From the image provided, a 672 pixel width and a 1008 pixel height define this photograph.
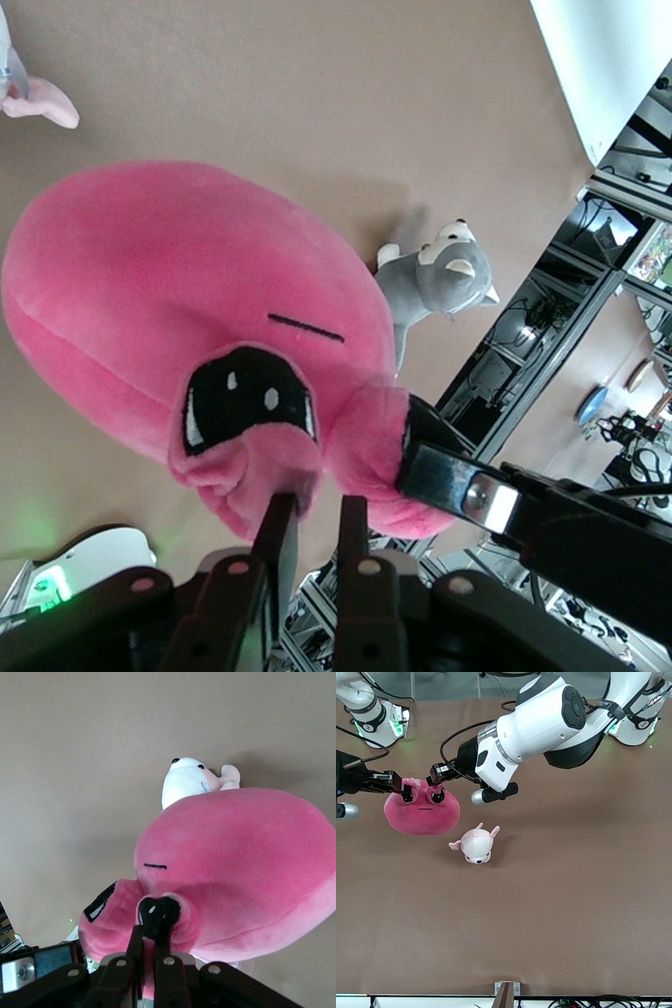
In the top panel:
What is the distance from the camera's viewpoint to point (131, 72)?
1.541ft

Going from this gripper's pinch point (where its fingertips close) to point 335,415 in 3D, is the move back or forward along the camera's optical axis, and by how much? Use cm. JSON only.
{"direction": "forward", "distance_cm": 6.0}

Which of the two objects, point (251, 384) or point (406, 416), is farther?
point (406, 416)

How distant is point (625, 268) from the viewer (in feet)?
5.074

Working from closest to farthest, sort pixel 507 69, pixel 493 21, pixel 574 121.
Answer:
1. pixel 493 21
2. pixel 507 69
3. pixel 574 121

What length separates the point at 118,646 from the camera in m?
0.104

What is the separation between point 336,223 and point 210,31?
288mm

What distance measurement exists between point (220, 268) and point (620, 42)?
3.455 ft

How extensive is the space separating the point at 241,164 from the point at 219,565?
0.528m

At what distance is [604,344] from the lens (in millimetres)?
1817

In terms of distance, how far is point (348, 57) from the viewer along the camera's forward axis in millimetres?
602

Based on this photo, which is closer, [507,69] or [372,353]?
[372,353]

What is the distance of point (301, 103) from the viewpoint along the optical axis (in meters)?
0.594

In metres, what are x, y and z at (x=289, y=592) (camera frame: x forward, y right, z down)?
(0.148, -0.013, 0.070)

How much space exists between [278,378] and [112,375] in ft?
0.184

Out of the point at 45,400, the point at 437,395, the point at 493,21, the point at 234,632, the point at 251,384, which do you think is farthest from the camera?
the point at 437,395

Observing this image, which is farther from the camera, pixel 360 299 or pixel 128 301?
pixel 360 299

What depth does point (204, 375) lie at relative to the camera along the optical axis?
0.173 metres

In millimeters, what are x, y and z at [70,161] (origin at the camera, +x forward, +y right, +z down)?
(477, -230, -151)

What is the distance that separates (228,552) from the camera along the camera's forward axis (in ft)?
0.443

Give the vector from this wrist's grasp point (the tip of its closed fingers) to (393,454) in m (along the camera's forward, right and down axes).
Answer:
(0.063, 0.029, -0.014)

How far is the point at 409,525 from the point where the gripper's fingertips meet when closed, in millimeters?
90

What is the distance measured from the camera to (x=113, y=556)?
29.78 inches

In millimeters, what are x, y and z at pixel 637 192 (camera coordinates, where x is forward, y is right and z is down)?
(1056, 600, -286)

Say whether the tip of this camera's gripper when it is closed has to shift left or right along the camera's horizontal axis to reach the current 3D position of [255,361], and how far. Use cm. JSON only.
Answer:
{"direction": "left", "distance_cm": 2.1}

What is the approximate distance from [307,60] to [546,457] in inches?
74.10

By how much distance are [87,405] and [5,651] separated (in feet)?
0.344
